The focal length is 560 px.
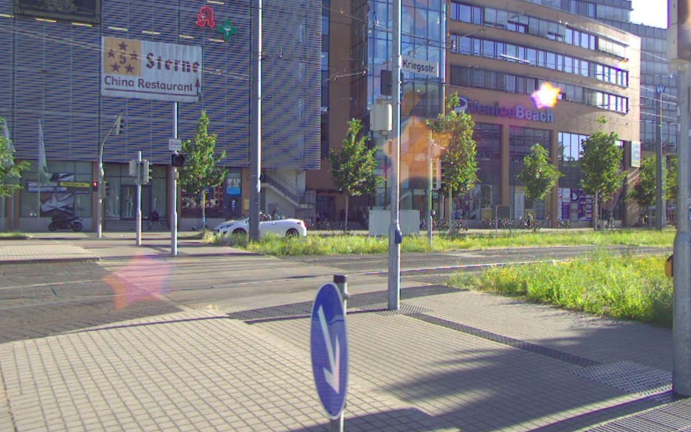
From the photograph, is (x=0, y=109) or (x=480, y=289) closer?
(x=480, y=289)

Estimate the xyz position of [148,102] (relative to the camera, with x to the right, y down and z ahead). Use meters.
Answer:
(-14.09, -7.79, 39.14)

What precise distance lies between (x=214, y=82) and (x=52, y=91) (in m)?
11.1

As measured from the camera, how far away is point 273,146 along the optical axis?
44.7 m

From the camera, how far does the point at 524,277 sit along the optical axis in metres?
10.2

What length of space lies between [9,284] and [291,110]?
37239 mm

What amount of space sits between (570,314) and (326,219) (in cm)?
4066

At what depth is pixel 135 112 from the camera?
38.8 m

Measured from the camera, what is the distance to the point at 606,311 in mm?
8323

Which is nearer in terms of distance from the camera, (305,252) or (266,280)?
(266,280)

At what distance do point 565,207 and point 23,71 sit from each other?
184 feet

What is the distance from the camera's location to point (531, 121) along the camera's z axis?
2452 inches

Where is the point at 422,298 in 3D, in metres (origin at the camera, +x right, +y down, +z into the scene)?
(1.19, 1.24, 8.96)

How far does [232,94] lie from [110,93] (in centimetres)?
870

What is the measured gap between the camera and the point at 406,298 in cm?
879

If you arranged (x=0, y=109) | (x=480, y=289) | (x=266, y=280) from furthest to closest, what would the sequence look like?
(x=0, y=109), (x=266, y=280), (x=480, y=289)

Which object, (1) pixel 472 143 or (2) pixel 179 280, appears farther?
(1) pixel 472 143

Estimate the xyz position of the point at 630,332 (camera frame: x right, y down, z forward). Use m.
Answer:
(3.42, 1.35, 7.10)

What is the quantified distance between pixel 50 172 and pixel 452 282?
113 feet

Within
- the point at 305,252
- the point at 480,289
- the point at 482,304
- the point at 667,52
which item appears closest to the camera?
the point at 667,52

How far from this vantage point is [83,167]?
38.1m

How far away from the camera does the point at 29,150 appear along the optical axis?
1416 inches

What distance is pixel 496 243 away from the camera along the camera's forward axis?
2425 cm
